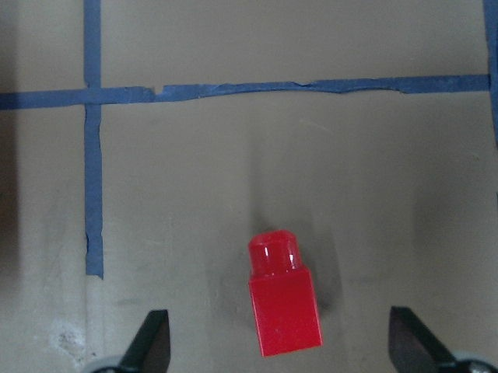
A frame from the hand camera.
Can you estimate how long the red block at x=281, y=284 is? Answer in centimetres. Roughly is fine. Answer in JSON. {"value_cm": 6}
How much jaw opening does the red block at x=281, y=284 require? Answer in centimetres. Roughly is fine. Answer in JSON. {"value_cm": 3}
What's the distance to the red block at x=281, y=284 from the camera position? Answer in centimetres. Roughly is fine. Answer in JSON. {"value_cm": 18}
